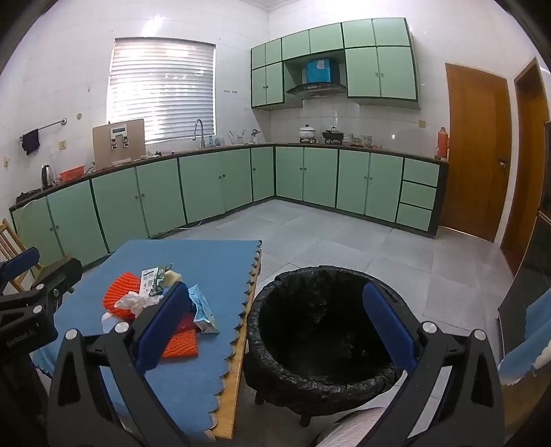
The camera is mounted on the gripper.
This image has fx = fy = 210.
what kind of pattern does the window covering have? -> horizontal slats
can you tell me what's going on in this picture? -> a robot gripper is reaching into a kitchen with green cabinets, where a large black tub sits beside a blue-topped table holding a small pile of colorful cloth items.
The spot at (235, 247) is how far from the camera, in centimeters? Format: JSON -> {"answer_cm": 65.4}
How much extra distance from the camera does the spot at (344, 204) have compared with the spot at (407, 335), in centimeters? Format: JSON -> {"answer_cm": 214.0}
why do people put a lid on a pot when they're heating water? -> the lid traps heat and steam so the water boils faster.
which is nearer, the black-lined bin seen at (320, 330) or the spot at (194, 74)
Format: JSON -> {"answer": "black-lined bin seen at (320, 330)"}
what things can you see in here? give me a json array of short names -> ["green cabinets", "dark countertop", "window with blinds", "faucet", "range hood", "wooden doors", "large black tub", "blue table", "pile of cloth items", "cardboard box", "tiled floor", "robot gripper"]
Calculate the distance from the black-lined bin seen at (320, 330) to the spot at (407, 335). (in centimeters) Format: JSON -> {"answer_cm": 49.5}
